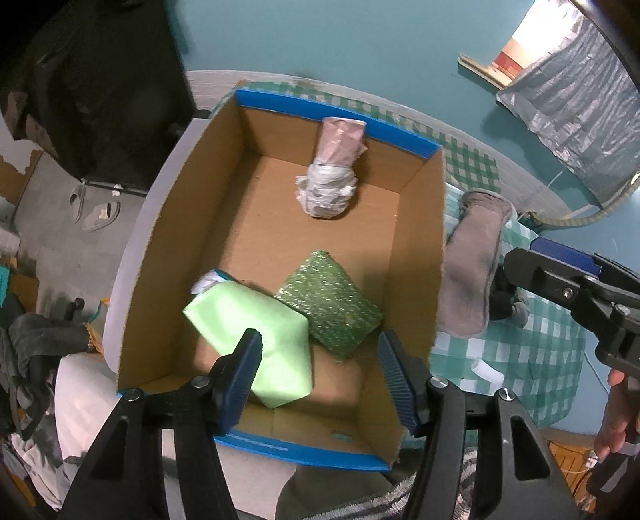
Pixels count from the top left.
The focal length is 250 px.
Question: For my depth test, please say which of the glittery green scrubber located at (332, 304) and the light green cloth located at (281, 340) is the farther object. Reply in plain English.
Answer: The glittery green scrubber, it's more distant.

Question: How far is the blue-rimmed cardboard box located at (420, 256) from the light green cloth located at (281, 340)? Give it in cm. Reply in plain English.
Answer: Around 15.2 cm, point to point.

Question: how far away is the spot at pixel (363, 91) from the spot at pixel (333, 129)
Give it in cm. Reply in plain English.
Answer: They're about 76.5 cm apart.

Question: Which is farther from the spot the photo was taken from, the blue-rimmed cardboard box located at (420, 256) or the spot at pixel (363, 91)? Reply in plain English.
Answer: It would be the spot at pixel (363, 91).

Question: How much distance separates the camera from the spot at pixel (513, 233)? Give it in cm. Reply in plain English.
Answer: About 34.0 cm from the camera.

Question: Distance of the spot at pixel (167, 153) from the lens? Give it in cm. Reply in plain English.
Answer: Depth: 86.6 cm.

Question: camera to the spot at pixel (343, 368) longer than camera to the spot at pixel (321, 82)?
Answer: No.

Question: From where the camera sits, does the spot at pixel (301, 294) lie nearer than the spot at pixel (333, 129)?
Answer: No.

